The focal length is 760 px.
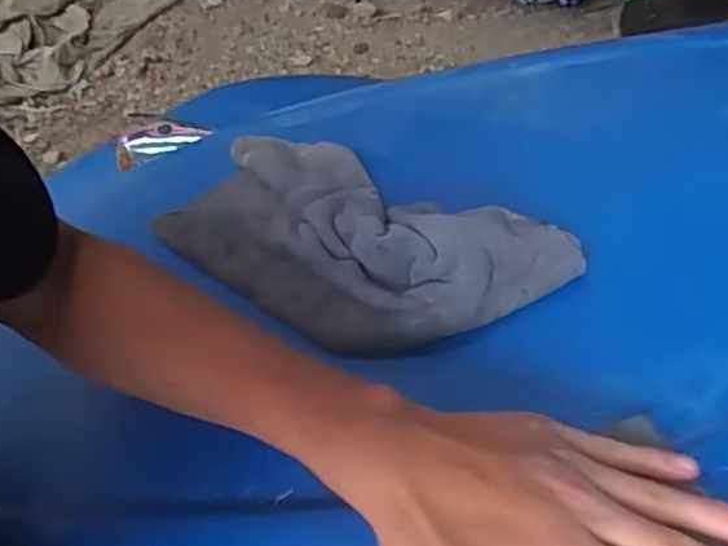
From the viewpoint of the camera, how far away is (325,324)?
46.3 centimetres

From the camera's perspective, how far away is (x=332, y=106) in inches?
27.81

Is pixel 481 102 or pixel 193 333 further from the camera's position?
pixel 481 102

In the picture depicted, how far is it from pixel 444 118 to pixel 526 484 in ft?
1.240

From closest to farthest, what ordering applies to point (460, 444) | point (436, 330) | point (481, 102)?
point (460, 444)
point (436, 330)
point (481, 102)

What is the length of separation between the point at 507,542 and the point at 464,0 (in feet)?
7.049

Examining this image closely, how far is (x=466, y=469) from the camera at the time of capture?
0.329 m

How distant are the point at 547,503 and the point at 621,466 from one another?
0.048 metres

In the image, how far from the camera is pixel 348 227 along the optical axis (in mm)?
489

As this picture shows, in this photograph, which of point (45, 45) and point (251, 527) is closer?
point (251, 527)

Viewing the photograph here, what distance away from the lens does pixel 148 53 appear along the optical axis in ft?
6.957

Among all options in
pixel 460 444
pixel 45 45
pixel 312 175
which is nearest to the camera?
pixel 460 444

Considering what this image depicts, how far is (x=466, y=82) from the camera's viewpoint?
2.190 feet

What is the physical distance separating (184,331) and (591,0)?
197.5 centimetres

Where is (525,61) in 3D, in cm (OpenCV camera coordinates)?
(14.3, -18.8, 67.2)

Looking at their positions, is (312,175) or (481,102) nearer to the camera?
(312,175)

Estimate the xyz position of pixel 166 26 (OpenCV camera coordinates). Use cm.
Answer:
(-58.6, -73.0, 223.6)

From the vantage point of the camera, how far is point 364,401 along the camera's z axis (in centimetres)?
35.1

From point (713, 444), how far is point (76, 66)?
2098 millimetres

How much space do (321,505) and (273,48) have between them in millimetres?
1949

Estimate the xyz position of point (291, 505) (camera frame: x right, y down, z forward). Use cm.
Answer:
(-3.7, 11.8, 39.2)

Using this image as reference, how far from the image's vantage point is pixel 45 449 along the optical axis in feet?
1.623

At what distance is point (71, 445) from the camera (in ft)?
1.601
